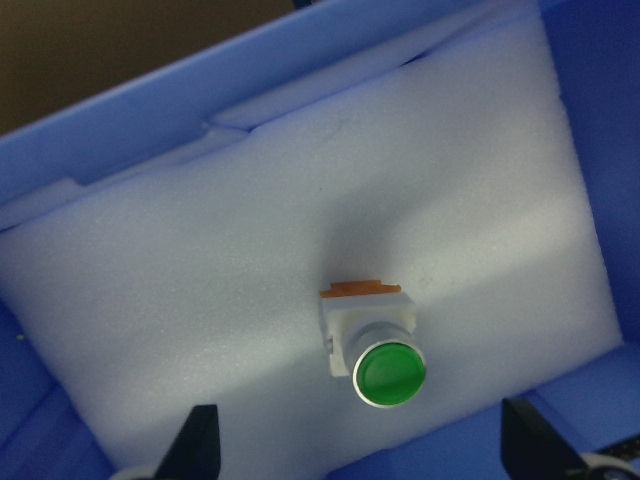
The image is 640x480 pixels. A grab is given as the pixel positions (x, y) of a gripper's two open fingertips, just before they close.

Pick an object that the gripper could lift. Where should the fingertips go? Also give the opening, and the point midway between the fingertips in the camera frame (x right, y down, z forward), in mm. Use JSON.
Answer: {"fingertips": [[315, 347], [435, 330]], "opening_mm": 57, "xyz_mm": [24, 46, 214]}

